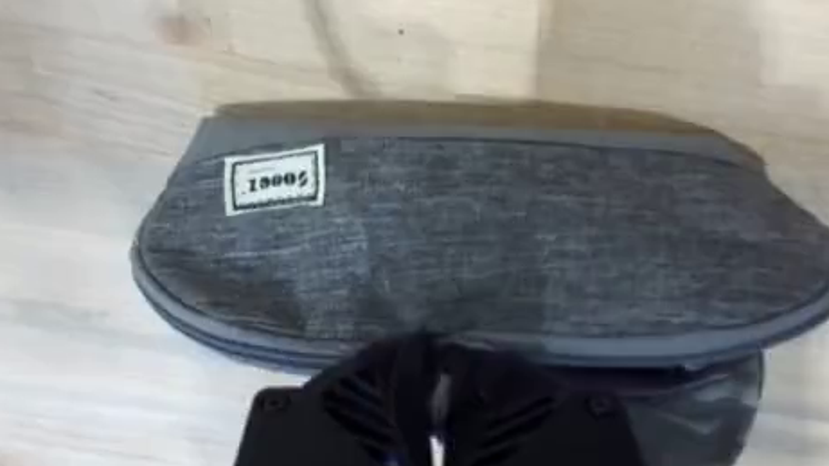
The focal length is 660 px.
<question>How long is the small white label at pixel (272, 179) physically? In m, please. Leave out the unit.</question>
<answer>0.035</answer>
